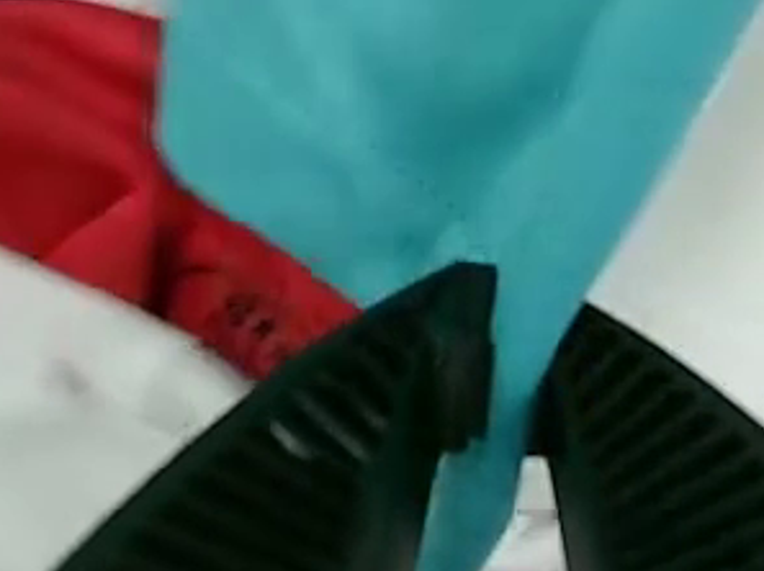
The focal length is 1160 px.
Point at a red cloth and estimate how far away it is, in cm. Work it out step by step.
Pixel: (1, 111)
Endpoints: (59, 269), (156, 73)
Span in the image = sqrt((156 - 59)**2 + (269 - 73)**2) = 219 px
True span ~ 3.0 cm
Distance = focal length * true span / span in the image = 1160 * 3.0 / 219 = 15.9 cm
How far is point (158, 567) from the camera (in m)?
0.086
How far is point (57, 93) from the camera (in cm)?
15.1
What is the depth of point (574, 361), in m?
0.117
